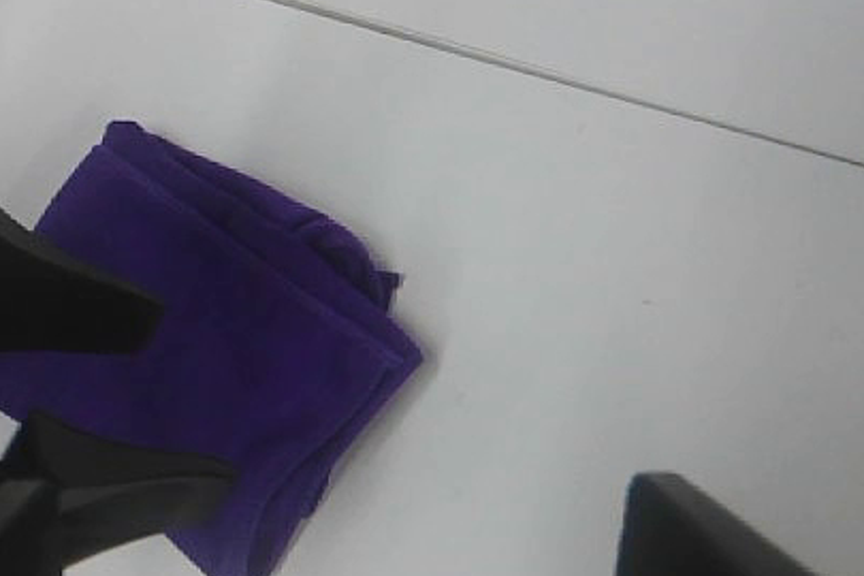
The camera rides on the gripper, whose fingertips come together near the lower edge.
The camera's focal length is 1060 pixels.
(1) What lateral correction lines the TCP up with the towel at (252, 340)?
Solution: 2.7 cm to the left.
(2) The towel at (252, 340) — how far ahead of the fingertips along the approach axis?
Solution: About 28.6 cm.
